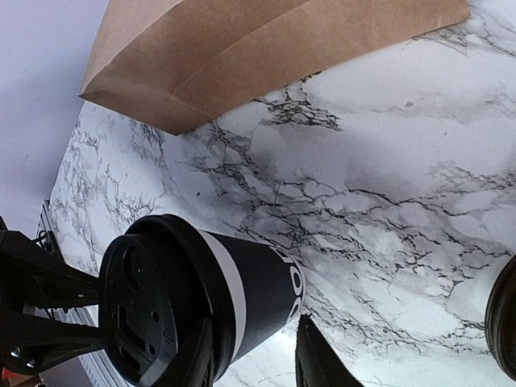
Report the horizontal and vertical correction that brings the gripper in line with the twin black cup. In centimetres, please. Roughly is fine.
Left 3 centimetres; up 2 centimetres
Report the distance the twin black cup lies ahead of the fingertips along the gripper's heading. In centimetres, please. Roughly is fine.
1 centimetre
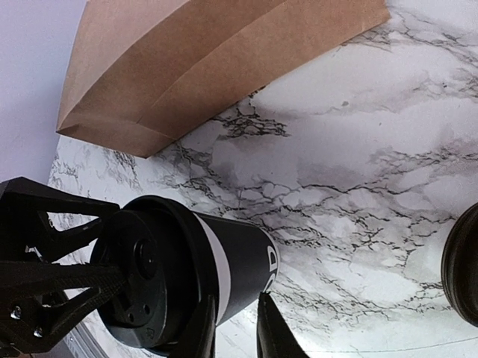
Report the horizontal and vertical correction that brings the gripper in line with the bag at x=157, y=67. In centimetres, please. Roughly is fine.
Left 6 centimetres; up 8 centimetres
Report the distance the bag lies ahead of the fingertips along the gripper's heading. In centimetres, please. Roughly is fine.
14 centimetres
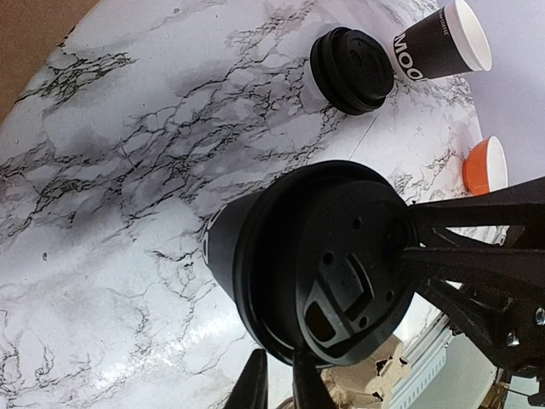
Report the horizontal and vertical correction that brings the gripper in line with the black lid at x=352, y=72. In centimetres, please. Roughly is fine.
Right 6 centimetres; up 10 centimetres
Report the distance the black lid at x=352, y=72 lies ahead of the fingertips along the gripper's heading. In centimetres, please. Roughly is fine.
19 centimetres
